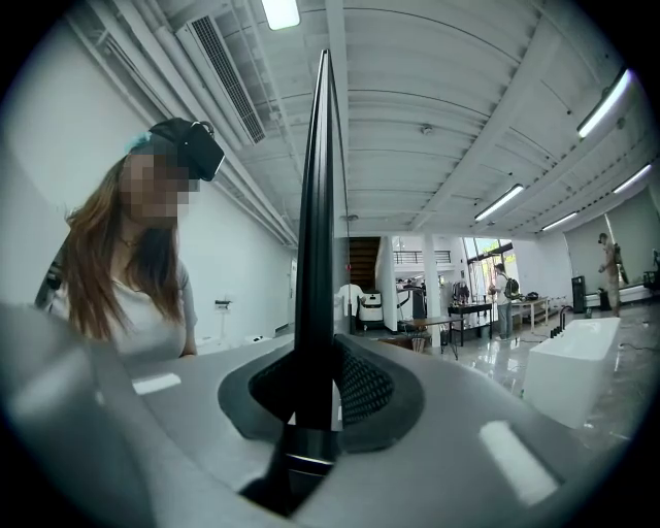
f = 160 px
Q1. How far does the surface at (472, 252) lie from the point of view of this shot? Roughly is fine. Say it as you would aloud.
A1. three hundred fifty-six centimetres

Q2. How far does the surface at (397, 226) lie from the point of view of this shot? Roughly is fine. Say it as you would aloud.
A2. three hundred twenty-nine centimetres

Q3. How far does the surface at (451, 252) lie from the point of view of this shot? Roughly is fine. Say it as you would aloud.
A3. four hundred seven centimetres

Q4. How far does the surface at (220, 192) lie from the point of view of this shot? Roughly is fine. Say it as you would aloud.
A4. one hundred eighty-three centimetres

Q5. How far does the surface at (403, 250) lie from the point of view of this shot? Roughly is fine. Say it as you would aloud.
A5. four hundred thirteen centimetres

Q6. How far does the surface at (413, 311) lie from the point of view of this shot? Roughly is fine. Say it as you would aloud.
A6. three hundred eleven centimetres

